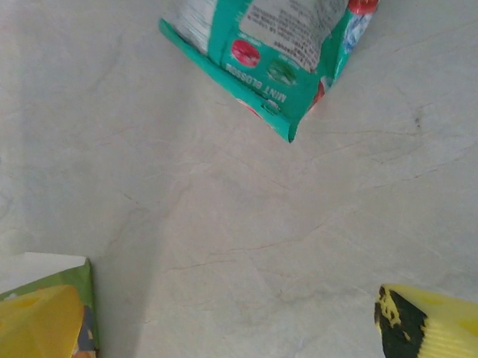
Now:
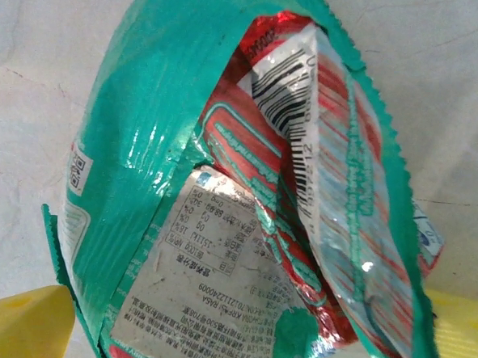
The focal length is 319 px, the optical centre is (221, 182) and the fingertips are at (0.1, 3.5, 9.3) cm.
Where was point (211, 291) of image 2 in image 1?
[295, 2]
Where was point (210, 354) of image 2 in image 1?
[292, 36]
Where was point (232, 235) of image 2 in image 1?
out of view
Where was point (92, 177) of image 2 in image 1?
out of view
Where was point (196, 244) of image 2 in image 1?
out of view
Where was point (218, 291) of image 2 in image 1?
[298, 2]
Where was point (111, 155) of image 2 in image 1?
out of view
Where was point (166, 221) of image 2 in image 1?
out of view
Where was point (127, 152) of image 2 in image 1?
out of view
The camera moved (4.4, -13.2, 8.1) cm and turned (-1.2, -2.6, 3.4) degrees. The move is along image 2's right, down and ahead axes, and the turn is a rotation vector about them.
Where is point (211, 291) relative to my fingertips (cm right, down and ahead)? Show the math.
In image 1: (295, 2)
Lens distortion: small
Corrected for the turn = (295, 2) rotated by (1.2, 2.6, -3.4) degrees = (300, -14)
Disparity in y = -14 - 291 = -305 px
Pixels from centre = -14 - 182 = -196 px
Depth = (focal length * move down - pixels from centre * move ahead) / disparity = (319 * (-13.2) - (-196) * 8.1) / (-305) = (-4210.8 - (-1587.6)) / (-305) = -2623.2 / (-305) = 8.6 cm
Right of the camera = (x - centre x) * depth / focal length = (211 - 221) * 8.6 / 319 = -0.3 cm
Down from the camera = (y - centre y) * depth / focal length = (291 - 182) * 8.6 / 319 = 2.9 cm
Offset = (right, down, depth) - fingertips = (-0.3, 2.9, 8.6) - (0.1, 3.5, 9.3) = (-0.4, -0.6, -0.7) cm
If I closed now, would that point be between the fingertips? yes
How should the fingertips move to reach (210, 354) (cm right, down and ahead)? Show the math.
In image 1: (292, 36)
Lens distortion: small
Corrected for the turn = (292, 36) rotated by (1.2, 2.6, -3.4) degrees = (299, 22)
Disparity in y = 22 - 354 = -332 px
Pixels from centre = 22 - 182 = -160 px
Depth = (focal length * move down - pixels from centre * move ahead) / disparity = (319 * (-13.2) - (-160) * 8.1) / (-332) = (-4210.8 - (-1296)) / (-332) = -2914.8 / (-332) = 8.8 cm
Right of the camera = (x - centre x) * depth / focal length = (210 - 221) * 8.8 / 319 = -0.3 cm
Down from the camera = (y - centre y) * depth / focal length = (354 - 182) * 8.8 / 319 = 4.7 cm
Offset = (right, down, depth) - fingertips = (-0.3, 4.7, 8.8) - (0.1, 3.5, 9.3) = (-0.4, 1.2, -0.5) cm
If I closed now, would that point be between the fingertips? yes
